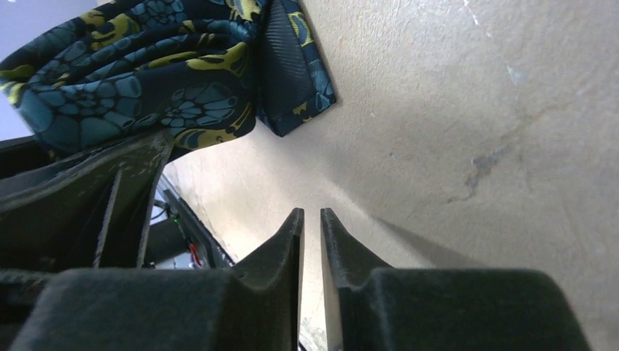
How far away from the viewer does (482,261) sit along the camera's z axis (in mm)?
113

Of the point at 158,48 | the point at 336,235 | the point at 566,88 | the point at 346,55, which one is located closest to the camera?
the point at 566,88

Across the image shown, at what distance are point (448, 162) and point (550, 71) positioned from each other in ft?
0.130

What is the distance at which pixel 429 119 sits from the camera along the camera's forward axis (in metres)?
0.110

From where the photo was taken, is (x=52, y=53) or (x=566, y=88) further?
(x=52, y=53)

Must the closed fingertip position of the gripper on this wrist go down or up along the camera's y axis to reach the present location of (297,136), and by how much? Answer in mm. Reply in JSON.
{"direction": "up", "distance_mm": 40}

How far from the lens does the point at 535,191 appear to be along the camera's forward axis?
0.090m

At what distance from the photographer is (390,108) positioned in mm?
122

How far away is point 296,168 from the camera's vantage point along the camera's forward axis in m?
0.194

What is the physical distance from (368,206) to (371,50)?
0.070 meters

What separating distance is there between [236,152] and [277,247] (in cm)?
18.1

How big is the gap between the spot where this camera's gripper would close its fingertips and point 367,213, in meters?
0.027

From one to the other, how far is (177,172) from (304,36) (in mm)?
400

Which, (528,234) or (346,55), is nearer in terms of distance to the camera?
(528,234)

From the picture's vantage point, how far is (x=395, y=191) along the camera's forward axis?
5.30 inches

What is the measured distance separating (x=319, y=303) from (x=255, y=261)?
16.8 centimetres

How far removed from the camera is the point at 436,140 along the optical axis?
0.363 ft

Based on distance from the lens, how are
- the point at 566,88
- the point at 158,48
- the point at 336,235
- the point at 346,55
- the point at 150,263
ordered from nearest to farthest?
the point at 566,88 → the point at 336,235 → the point at 346,55 → the point at 158,48 → the point at 150,263

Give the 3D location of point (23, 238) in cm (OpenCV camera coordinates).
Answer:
(-10.3, 2.0, 11.0)

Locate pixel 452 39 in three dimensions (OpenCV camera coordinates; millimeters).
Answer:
(41, -42, 94)

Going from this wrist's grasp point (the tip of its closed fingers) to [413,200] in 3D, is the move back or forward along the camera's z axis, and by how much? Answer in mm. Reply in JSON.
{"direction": "back", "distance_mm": 21}

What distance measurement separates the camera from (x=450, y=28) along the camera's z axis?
0.094 meters

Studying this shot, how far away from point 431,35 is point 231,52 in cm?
9.7

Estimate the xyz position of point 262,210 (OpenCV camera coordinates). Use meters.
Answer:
(-0.044, 0.025, 0.260)

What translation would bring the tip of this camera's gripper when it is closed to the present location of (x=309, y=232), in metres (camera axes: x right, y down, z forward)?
(-0.002, 0.018, 0.058)

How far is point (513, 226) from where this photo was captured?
0.099 metres

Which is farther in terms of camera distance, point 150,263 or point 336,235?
point 150,263
